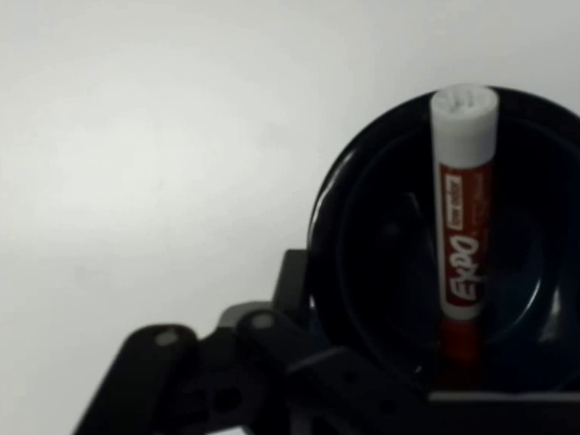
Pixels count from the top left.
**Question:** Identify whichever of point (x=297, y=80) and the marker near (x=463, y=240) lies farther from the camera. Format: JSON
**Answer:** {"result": "point (x=297, y=80)"}

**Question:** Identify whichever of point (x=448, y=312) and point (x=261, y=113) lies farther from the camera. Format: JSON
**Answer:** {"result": "point (x=261, y=113)"}

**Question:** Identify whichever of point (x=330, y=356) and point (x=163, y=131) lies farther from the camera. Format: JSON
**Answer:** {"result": "point (x=163, y=131)"}

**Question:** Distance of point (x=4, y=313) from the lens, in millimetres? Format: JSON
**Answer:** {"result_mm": 284}

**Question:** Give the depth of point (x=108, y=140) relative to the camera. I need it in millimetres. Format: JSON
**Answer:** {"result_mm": 281}

